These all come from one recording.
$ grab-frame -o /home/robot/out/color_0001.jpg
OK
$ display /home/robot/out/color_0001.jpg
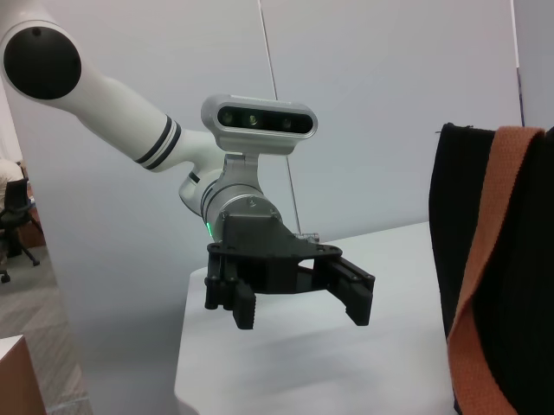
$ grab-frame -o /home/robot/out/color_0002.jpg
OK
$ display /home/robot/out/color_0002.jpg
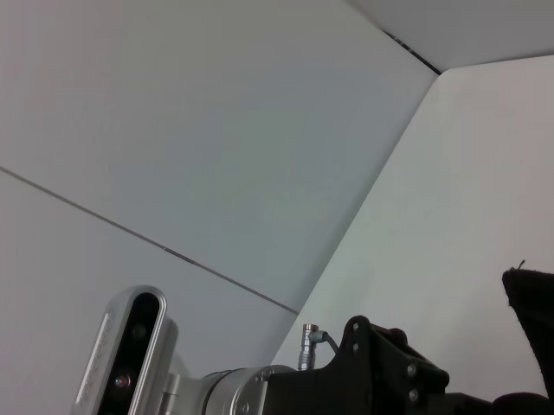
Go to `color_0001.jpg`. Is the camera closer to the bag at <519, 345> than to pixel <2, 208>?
Yep.
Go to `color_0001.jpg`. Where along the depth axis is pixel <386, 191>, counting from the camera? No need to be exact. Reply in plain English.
About 89 cm from the camera.
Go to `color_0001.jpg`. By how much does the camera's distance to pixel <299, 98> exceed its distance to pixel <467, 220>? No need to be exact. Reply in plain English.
Roughly 56 cm.
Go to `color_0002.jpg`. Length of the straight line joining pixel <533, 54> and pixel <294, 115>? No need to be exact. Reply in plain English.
It comes to 29 cm.
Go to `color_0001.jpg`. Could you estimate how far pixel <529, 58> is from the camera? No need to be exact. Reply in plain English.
Close to 86 cm.
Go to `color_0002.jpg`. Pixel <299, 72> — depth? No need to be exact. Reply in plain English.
Approximately 70 cm.
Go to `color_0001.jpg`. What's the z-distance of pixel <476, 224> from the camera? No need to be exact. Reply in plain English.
The camera is 27 cm from pixel <476, 224>.
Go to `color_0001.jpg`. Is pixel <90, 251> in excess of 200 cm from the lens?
Nope.
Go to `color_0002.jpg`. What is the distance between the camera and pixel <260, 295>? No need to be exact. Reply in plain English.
74 cm or so.
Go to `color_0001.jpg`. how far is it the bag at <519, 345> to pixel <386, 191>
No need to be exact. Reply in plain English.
Somewhere around 63 cm.
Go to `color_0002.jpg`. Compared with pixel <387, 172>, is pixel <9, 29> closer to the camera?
Yep.
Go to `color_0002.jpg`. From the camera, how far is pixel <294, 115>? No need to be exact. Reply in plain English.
That's 71 cm.
